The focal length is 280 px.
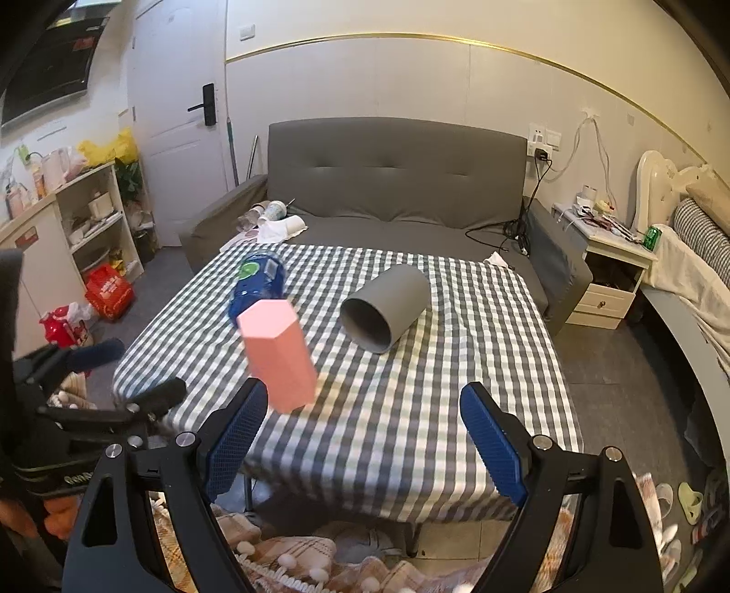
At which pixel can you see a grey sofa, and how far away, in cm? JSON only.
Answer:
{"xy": [393, 183], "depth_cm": 109.4}

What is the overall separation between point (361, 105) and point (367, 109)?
0.034m

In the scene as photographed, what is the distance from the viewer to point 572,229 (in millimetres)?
932

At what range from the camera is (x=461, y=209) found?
42.72 inches

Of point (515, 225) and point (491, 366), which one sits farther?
point (515, 225)

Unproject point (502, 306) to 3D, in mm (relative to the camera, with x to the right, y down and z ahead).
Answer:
(205, 0, 386)

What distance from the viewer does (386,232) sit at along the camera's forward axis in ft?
3.460

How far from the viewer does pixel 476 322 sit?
35.7 cm

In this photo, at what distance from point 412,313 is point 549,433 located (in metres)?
0.203

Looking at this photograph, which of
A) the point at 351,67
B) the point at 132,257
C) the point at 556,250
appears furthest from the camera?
the point at 132,257

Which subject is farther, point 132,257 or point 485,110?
point 132,257

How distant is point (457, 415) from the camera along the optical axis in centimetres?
25.1

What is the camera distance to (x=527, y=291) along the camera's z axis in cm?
41.4

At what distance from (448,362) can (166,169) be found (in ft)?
6.469

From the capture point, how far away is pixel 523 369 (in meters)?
0.291

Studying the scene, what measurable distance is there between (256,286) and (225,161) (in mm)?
1394

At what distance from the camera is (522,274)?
84.7cm

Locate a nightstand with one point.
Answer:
[612,269]

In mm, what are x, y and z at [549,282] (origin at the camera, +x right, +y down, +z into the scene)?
(610, -79, 789)
